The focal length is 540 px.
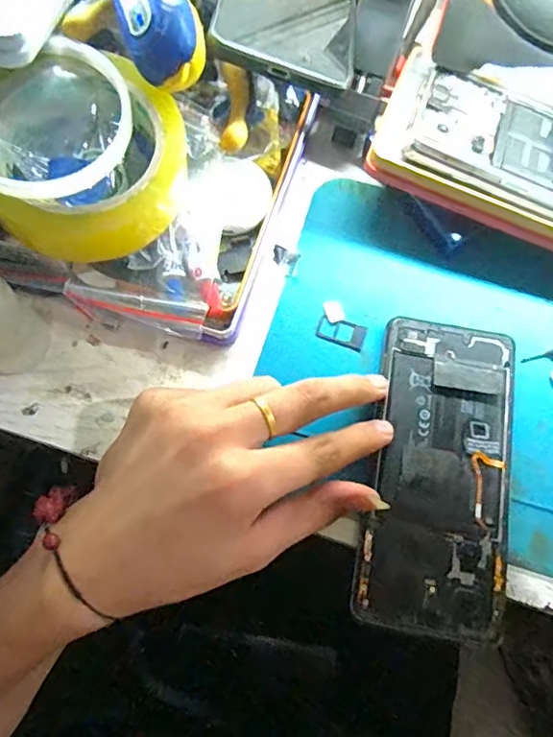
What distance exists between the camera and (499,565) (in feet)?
0.877

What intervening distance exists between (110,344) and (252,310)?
84 mm

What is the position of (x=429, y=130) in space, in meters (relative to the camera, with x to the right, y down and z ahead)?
(0.088, -0.137, 0.312)

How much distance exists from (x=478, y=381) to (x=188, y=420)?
0.160 meters

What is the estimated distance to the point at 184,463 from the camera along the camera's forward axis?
0.231 m

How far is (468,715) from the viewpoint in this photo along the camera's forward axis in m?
1.029

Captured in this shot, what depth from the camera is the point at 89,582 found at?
24.5cm

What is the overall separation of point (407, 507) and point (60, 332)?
0.700ft

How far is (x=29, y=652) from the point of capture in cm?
27.1

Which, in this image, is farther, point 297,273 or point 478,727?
point 478,727

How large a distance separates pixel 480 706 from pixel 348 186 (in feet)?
3.529

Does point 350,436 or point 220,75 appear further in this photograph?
point 220,75

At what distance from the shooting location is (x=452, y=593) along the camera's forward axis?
26.2cm

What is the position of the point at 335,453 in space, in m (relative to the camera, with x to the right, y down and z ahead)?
(0.028, 0.040, 0.255)

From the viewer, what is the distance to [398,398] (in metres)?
0.292

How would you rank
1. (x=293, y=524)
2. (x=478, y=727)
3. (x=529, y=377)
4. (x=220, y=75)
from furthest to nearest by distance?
(x=478, y=727) → (x=220, y=75) → (x=529, y=377) → (x=293, y=524)

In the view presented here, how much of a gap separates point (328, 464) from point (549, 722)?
3.353 ft

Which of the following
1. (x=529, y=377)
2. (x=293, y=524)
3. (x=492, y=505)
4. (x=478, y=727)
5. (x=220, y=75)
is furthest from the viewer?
(x=478, y=727)

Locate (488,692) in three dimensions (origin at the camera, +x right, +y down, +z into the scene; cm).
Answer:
(40.2, 61.5, 102.5)

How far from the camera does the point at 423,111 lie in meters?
0.317

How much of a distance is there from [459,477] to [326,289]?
0.128 metres

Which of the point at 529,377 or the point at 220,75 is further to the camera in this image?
the point at 220,75

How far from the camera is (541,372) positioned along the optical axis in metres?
0.305
